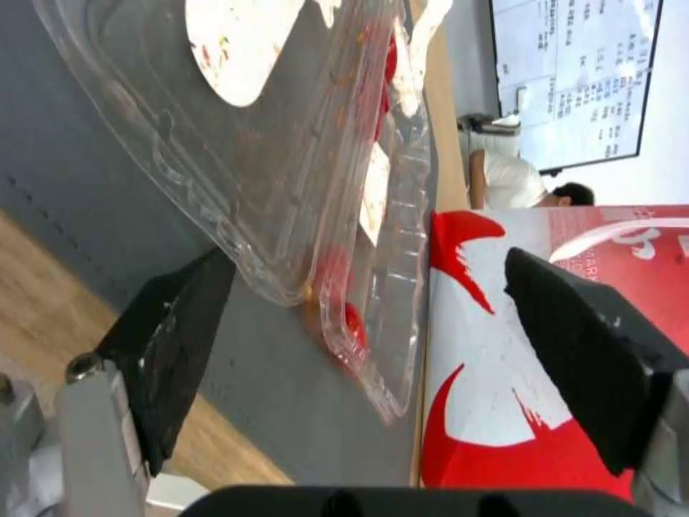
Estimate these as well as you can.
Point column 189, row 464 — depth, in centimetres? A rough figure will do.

Point column 189, row 464 sits about 11 cm away.

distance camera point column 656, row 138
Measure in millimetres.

Roughly 2518 mm from the viewpoint.

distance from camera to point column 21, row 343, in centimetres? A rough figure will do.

8 cm, roughly.

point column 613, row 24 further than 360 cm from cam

no

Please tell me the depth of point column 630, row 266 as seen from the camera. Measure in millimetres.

Estimated at 284 mm.

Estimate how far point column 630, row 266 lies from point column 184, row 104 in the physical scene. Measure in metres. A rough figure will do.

0.34 m

